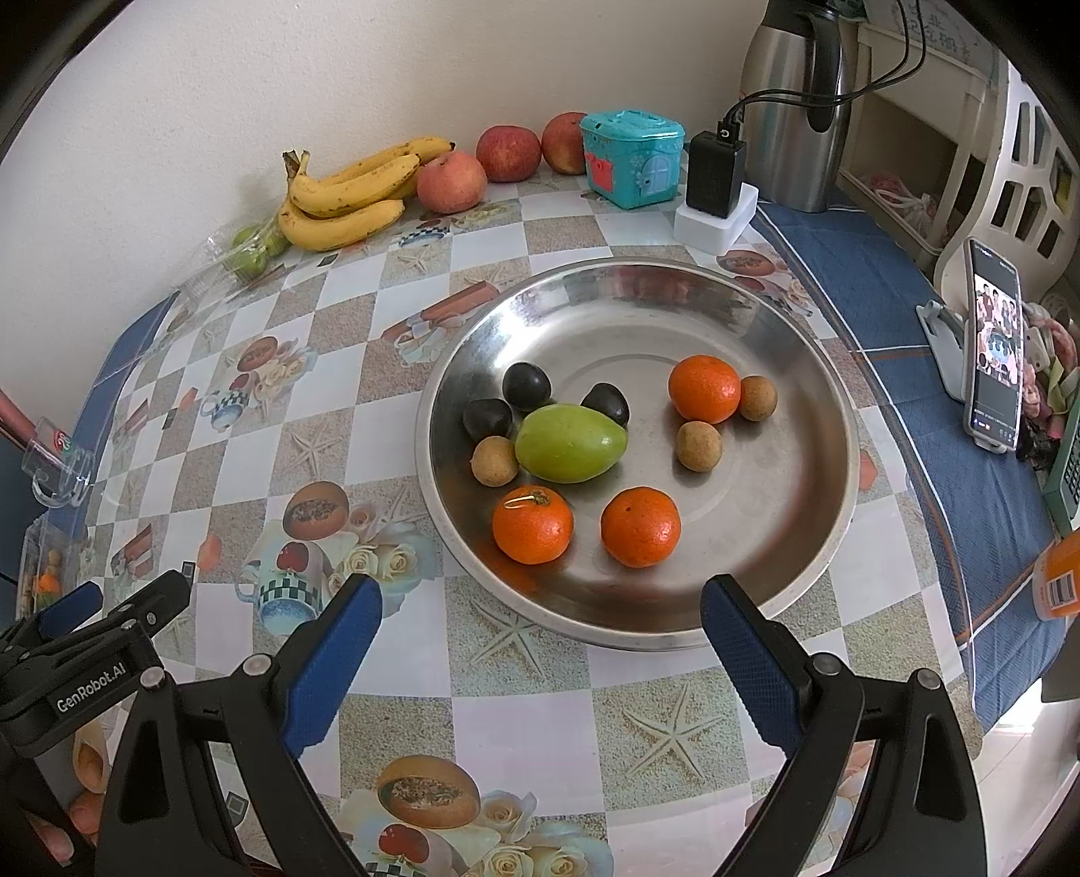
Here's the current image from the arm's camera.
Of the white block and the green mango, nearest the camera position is the green mango.
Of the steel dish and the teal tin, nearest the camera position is the steel dish.
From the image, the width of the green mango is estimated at 2 inches.
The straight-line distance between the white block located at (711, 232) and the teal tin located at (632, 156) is 4 inches.
